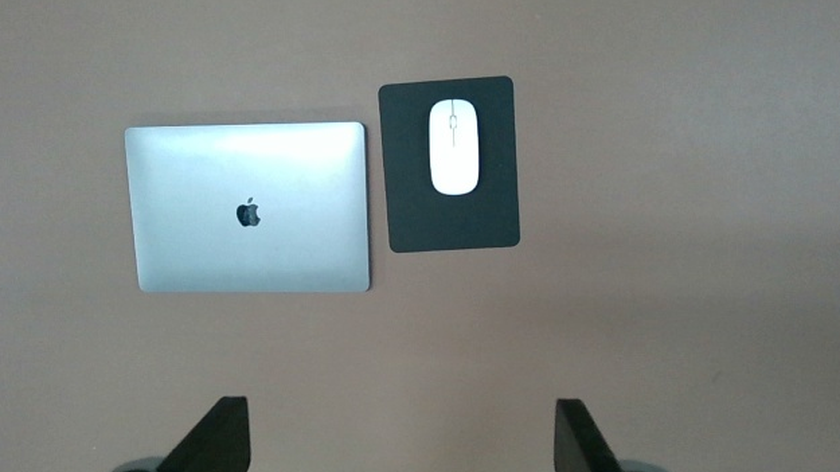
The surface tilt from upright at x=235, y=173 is 89°.
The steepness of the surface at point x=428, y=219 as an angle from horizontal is 1°.
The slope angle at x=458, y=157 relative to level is 5°.
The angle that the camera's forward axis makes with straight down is 9°.
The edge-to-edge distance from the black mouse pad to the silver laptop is 2.1 cm.
